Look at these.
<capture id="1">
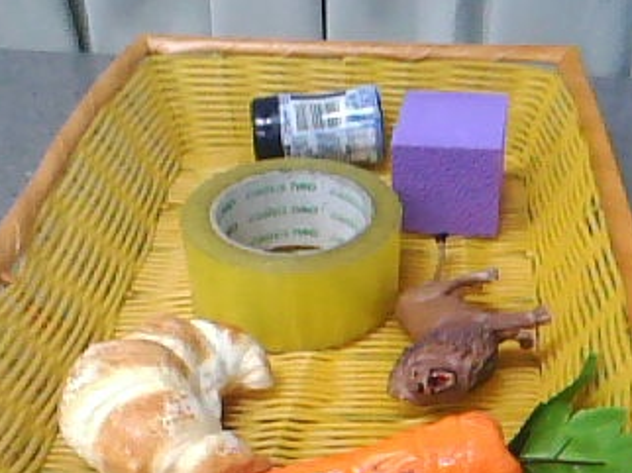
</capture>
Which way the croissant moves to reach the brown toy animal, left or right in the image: right.
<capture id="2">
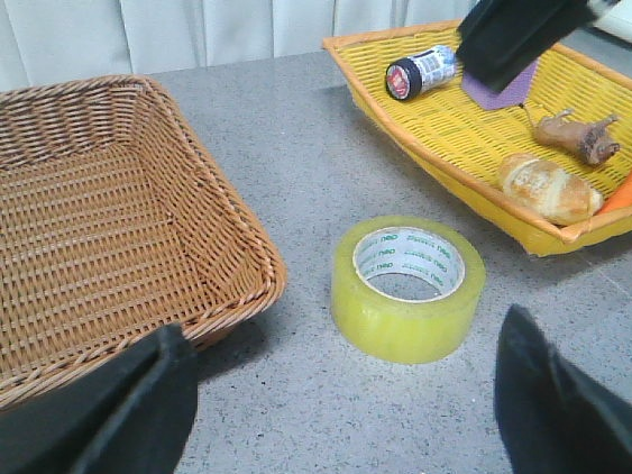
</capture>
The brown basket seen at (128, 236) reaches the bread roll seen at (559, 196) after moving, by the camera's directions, 35.8 cm to the right, 3.5 cm up and 2.4 cm forward.
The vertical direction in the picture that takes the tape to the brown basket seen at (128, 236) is up.
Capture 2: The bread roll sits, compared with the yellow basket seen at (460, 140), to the right in the photo.
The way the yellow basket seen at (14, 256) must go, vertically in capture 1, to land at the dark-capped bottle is up.
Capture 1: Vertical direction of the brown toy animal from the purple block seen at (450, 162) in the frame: down
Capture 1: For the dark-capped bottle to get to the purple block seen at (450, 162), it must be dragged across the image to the right.
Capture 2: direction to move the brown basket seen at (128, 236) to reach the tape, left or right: right
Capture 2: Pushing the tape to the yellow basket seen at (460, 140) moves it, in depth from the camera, farther
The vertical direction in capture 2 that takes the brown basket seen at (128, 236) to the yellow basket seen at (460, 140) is up.
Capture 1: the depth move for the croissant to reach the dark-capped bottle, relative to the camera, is farther
